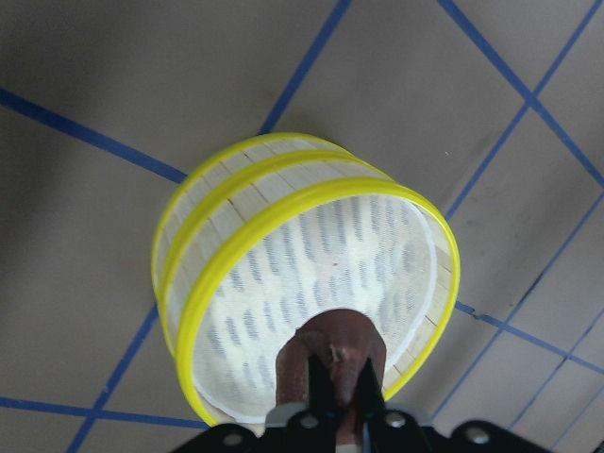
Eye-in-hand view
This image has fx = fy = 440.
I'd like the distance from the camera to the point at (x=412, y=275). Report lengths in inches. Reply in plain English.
Looking through the camera, the point at (x=412, y=275) is about 14.6 inches away.

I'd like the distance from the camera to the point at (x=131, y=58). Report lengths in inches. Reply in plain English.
Looking through the camera, the point at (x=131, y=58) is about 11.6 inches away.

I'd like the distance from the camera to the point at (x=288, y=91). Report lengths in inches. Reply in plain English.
Looking through the camera, the point at (x=288, y=91) is about 13.7 inches away.

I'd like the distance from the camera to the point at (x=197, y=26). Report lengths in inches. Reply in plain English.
Looking through the camera, the point at (x=197, y=26) is about 11.9 inches away.

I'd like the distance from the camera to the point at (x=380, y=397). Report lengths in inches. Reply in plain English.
Looking through the camera, the point at (x=380, y=397) is about 5.0 inches away.

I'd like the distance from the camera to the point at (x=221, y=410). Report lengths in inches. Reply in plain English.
Looking through the camera, the point at (x=221, y=410) is about 12.7 inches away.

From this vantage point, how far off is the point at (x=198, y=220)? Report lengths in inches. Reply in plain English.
Relative to the camera, the point at (x=198, y=220) sits at a depth of 11.1 inches.

